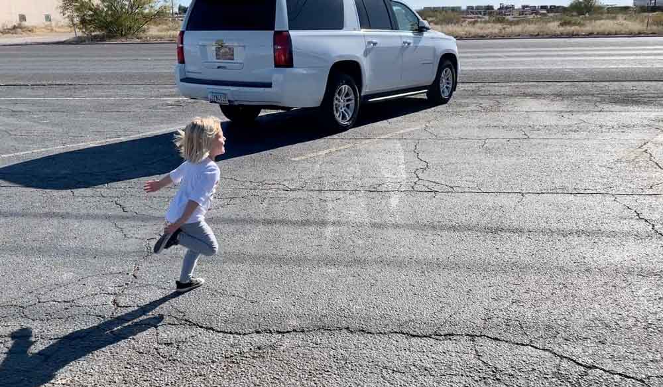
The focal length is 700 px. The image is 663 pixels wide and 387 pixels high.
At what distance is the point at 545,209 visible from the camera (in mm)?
6375

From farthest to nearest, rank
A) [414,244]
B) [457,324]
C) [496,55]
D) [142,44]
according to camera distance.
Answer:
[142,44]
[496,55]
[414,244]
[457,324]

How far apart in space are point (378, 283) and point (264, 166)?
3.65 meters

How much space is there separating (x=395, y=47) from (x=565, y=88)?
5.06 meters

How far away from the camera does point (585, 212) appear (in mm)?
6270

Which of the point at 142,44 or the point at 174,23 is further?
the point at 174,23

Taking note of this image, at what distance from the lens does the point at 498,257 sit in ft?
17.1

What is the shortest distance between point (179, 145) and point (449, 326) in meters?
2.03

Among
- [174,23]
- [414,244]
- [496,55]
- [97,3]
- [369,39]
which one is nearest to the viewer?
[414,244]

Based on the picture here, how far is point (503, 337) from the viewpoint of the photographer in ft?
13.1

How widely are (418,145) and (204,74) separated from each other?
120 inches

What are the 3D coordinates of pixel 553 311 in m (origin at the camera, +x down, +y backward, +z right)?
(0.72, -4.30, 1.36)

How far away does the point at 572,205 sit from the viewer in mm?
6473

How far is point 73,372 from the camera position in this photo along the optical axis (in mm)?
3631

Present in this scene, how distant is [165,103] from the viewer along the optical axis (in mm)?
13148

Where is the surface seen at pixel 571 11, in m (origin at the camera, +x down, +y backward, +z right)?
(-18.46, -71.44, 24.36)

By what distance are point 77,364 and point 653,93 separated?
41.2ft

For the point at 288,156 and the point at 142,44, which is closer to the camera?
the point at 288,156

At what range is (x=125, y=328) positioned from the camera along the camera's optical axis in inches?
162

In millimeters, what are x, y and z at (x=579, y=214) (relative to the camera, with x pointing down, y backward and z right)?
(182, -6223, 2192)

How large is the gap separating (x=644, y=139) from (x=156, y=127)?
6938 mm

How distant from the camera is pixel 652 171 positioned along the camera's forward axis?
7625 millimetres

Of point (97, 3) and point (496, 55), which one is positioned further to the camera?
point (97, 3)
